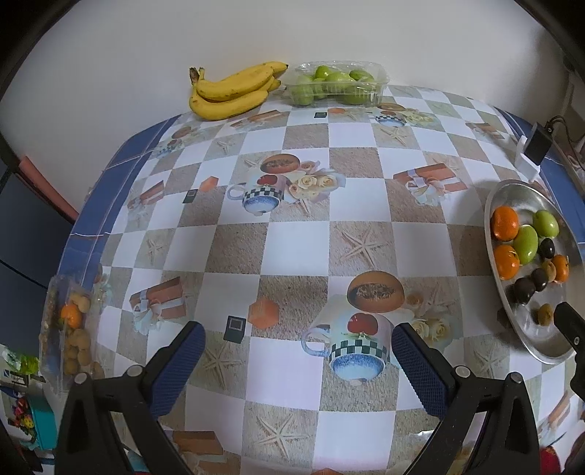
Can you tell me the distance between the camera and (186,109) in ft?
1.456

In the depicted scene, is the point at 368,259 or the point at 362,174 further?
the point at 362,174

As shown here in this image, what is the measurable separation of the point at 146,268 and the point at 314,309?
225 millimetres

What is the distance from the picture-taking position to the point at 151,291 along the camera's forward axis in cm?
23.3

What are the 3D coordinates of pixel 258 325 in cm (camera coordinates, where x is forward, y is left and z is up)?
(19.6, 3.4, -6.3)

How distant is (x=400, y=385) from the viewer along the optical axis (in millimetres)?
153

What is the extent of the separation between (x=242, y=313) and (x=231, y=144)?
0.267 m

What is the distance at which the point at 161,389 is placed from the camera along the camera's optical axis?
0.198 feet

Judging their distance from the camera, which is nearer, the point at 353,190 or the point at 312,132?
the point at 353,190

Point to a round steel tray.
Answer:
(531, 329)

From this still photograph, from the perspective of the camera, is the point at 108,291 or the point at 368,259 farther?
the point at 108,291

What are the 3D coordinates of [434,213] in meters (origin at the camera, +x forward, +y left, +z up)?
(0.213, -0.153, 0.048)

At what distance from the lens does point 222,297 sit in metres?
0.215

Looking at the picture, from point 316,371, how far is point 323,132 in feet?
1.010

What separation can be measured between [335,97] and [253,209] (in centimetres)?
27.3

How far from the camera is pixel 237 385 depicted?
17.6cm

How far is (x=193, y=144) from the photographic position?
35.0cm

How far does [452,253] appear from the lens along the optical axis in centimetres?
19.1
